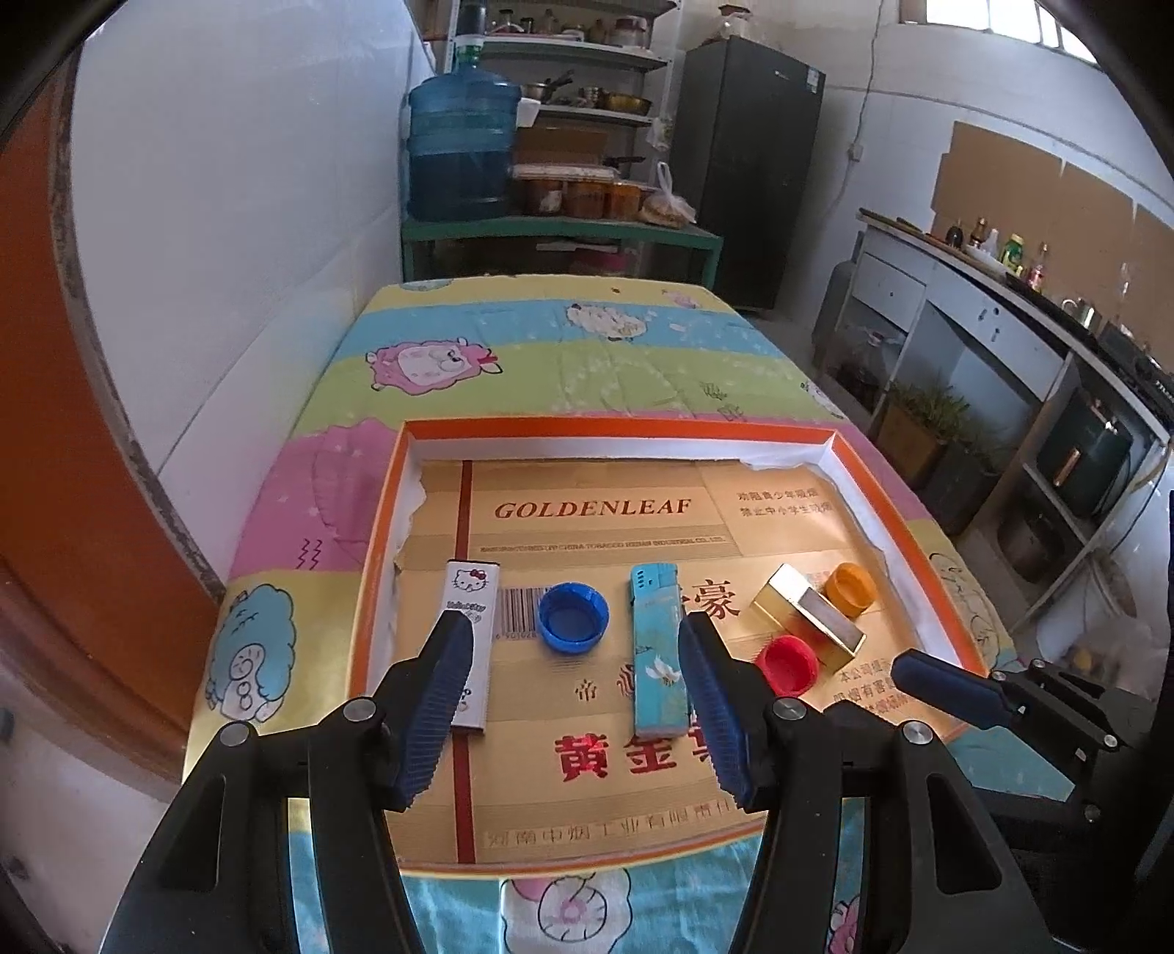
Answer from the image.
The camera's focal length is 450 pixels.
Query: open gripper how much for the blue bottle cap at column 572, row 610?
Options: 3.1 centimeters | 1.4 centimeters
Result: 3.1 centimeters
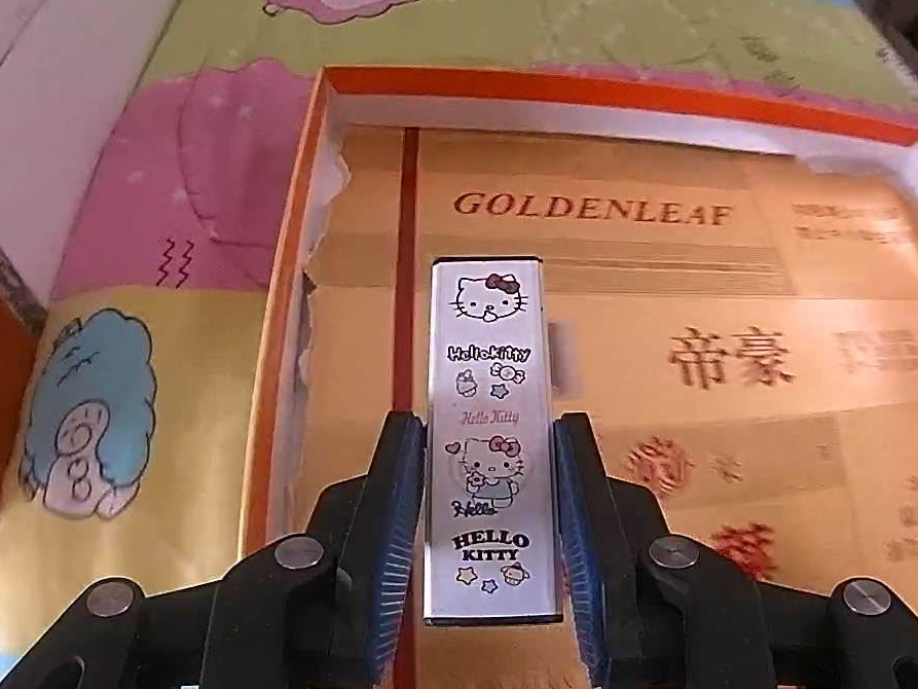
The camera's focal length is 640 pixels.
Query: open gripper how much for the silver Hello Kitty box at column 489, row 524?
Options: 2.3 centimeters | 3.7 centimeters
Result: 2.3 centimeters
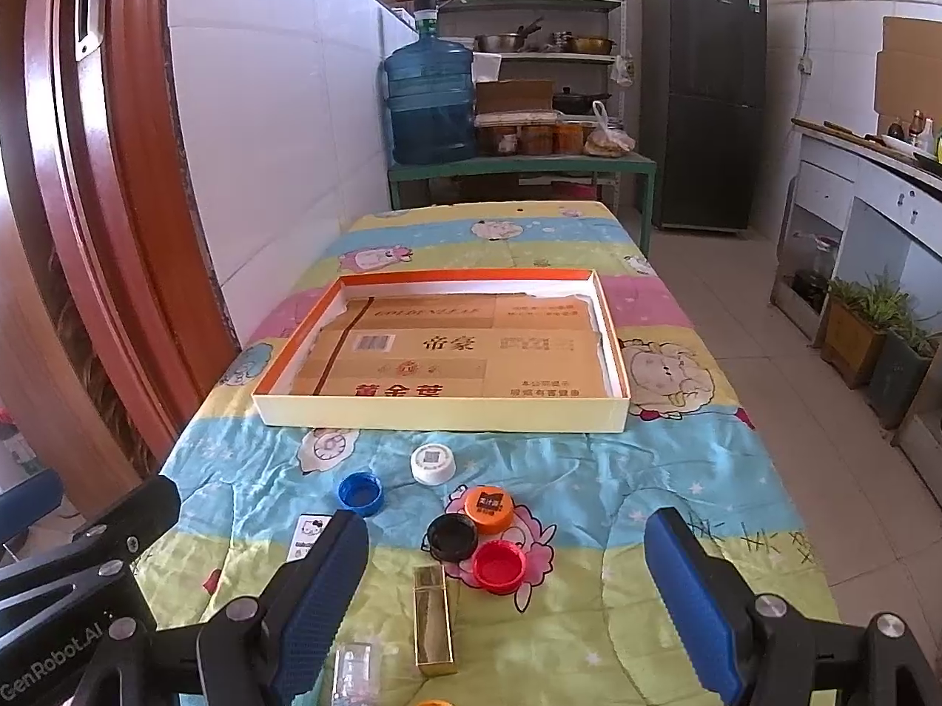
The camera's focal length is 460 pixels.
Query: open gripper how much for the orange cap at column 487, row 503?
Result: 3.0 centimeters
